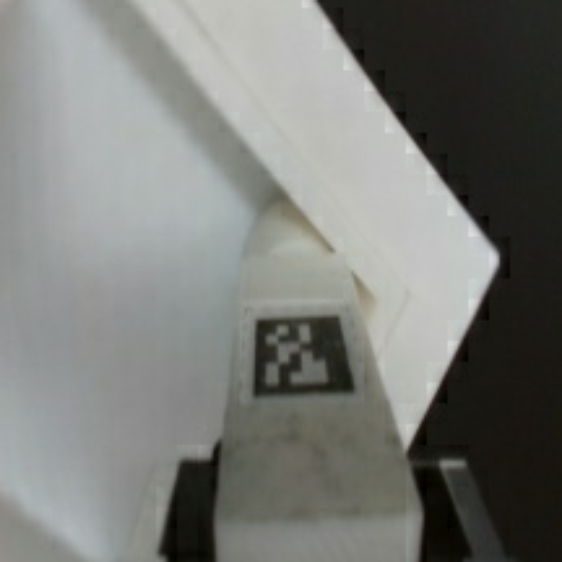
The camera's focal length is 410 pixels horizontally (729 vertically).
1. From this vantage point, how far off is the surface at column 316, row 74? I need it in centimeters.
11
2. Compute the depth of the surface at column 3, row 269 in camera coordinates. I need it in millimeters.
146
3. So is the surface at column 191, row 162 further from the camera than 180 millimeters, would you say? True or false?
false
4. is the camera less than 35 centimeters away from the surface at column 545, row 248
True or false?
true
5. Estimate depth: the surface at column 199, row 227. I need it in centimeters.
15
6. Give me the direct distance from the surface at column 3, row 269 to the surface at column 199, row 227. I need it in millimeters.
69
